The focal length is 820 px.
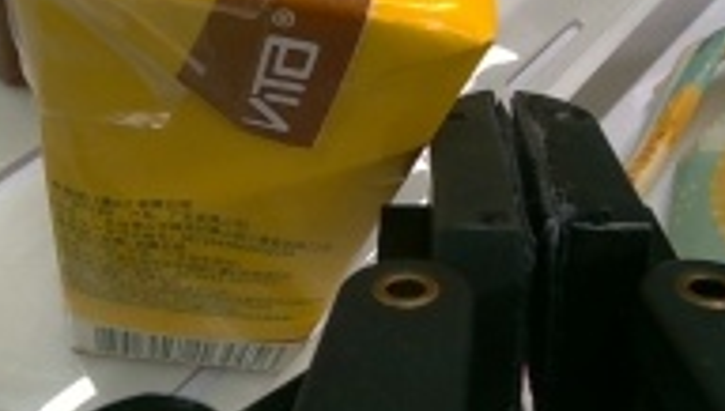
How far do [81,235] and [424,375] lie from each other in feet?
0.239

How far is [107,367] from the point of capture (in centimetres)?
15.8

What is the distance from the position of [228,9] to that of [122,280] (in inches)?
2.48

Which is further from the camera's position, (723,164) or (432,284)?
(723,164)

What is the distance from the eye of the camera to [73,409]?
0.153 metres

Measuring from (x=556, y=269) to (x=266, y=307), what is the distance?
0.063 meters

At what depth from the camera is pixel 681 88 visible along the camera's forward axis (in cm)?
17.5

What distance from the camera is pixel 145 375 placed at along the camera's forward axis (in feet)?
0.521

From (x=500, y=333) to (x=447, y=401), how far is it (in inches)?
0.82

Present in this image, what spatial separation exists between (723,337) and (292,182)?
0.189ft

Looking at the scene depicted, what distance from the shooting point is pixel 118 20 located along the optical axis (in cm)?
8.4

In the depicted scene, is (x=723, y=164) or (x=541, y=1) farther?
(x=541, y=1)

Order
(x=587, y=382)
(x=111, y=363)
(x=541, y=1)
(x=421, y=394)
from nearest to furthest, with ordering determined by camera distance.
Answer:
(x=421, y=394) → (x=587, y=382) → (x=111, y=363) → (x=541, y=1)

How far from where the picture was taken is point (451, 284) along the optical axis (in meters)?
0.074

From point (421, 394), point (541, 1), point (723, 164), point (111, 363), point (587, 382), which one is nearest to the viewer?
point (421, 394)

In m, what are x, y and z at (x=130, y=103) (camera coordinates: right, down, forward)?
(-0.026, -0.012, 0.095)

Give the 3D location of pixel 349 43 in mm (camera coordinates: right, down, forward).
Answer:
(-1, -17, 86)

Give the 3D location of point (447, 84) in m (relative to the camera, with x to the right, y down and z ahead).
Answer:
(0.010, -0.014, 0.091)

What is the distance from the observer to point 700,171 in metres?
0.192

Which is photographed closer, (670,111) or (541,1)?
(670,111)

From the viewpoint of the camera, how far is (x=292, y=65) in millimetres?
89

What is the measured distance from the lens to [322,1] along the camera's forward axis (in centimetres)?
8.2

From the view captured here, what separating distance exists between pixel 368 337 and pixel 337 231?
0.124ft
